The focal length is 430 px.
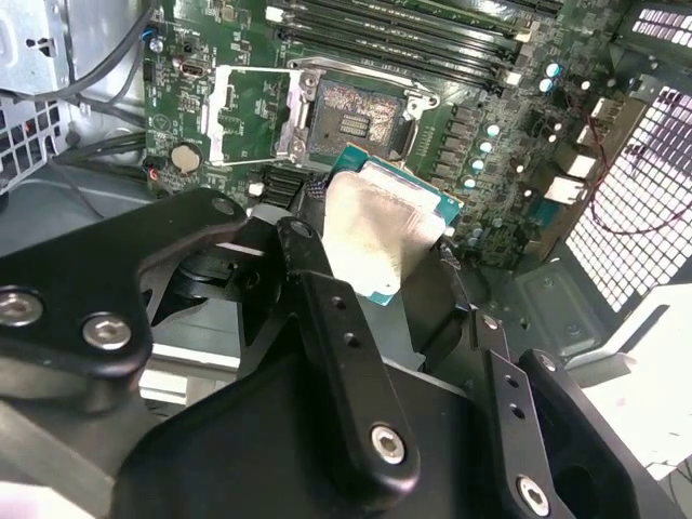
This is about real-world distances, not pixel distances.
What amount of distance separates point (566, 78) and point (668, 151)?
80 millimetres

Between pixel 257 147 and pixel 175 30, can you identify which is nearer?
pixel 175 30

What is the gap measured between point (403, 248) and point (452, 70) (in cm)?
17.7

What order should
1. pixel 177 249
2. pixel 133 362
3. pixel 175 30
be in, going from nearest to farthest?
pixel 133 362 < pixel 177 249 < pixel 175 30

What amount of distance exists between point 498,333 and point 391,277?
1.97 inches

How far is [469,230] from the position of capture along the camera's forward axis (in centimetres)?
34.4

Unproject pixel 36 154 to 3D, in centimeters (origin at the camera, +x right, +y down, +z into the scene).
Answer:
(-20.8, -7.0, 28.7)

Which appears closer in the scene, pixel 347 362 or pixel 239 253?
pixel 347 362

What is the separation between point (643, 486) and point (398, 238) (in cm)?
9.2

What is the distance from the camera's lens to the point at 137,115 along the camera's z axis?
311mm

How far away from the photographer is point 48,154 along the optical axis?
299mm

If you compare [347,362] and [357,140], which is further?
[357,140]

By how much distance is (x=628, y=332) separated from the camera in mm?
225

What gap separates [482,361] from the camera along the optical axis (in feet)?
0.320

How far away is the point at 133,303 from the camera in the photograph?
6.6 cm

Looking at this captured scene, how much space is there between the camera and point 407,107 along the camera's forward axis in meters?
0.284

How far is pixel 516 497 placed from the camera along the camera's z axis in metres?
0.063

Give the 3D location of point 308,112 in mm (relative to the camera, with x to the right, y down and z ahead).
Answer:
(-24, -98, 290)

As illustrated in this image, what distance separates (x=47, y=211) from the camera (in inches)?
11.58

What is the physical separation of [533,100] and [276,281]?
0.254 metres

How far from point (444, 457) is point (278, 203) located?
279 mm

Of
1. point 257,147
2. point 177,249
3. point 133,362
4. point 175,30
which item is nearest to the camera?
point 133,362

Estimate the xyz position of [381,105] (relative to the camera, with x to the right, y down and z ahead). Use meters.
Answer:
(0.025, -0.101, 0.286)
